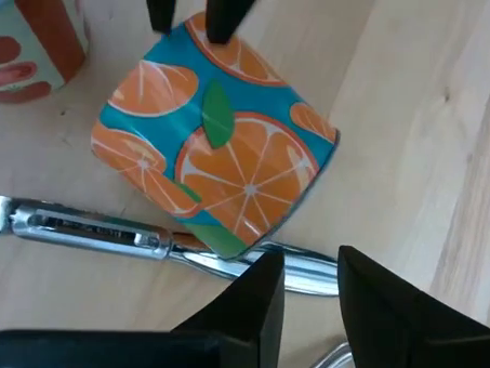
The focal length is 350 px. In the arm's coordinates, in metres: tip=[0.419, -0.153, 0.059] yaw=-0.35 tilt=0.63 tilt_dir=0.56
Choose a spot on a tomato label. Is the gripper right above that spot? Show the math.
Tomato label: at (2, 43)
Where the gripper would land: (250, 256)
Offset right in the picture ≈ -0.088 m
Offset up in the picture ≈ 0.060 m
Picture right, in the arm's axes = (cos(yaw), sin(yaw)) = (cos(-0.35), sin(-0.35)) = (0.939, -0.343)
Picture up, in the arm's axes = (-sin(yaw), cos(yaw)) = (0.343, 0.939)
Move = offset right · picture right + offset up · picture up = -0.088 · (0.939, -0.343) + 0.060 · (0.343, 0.939) = (-0.062, 0.087) m
Goal = tip + move = (0.419, -0.153) + (-0.062, 0.087) = (0.357, -0.066) m
Length of the move = √((-0.062)² + 0.087²) = 0.107 m
Lined up (within 0.02 m)? 0.107 ≥ 0.02, so no
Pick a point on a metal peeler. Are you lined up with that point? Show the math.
Metal peeler: at (90, 230)
Where the gripper would land: (250, 256)
Offset right in the picture ≈ -0.065 m
Offset up in the picture ≈ 0.010 m
Picture right, in the arm's axes = (cos(yaw), sin(yaw)) = (cos(-0.35), sin(-0.35)) = (0.939, -0.343)
Picture up, in the arm's axes = (-sin(yaw), cos(yaw)) = (0.343, 0.939)
Move = offset right · picture right + offset up · picture up = -0.065 · (0.939, -0.343) + 0.010 · (0.343, 0.939) = (-0.058, 0.032) m
Goal = tip + move = (0.419, -0.153) + (-0.058, 0.032) = (0.361, -0.121) m
Length of the move = √((-0.058)² + 0.032²) = 0.066 m
Lined up (within 0.02 m)? 0.066 ≥ 0.02, so no
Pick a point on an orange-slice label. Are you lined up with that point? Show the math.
Orange-slice label: at (215, 152)
Where the gripper would land: (250, 256)
Offset right in the picture ≈ -0.031 m
Offset up in the picture ≈ 0.031 m
Picture right, in the arm's axes = (cos(yaw), sin(yaw)) = (cos(-0.35), sin(-0.35)) = (0.939, -0.343)
Picture up, in the arm's axes = (-sin(yaw), cos(yaw)) = (0.343, 0.939)
Move = offset right · picture right + offset up · picture up = -0.031 · (0.939, -0.343) + 0.031 · (0.343, 0.939) = (-0.018, 0.040) m
Goal = tip + move = (0.419, -0.153) + (-0.018, 0.040) = (0.401, -0.113) m
Length of the move = √((-0.018)² + 0.040²) = 0.044 m
Lined up (within 0.02 m)? 0.044 ≥ 0.02, so no
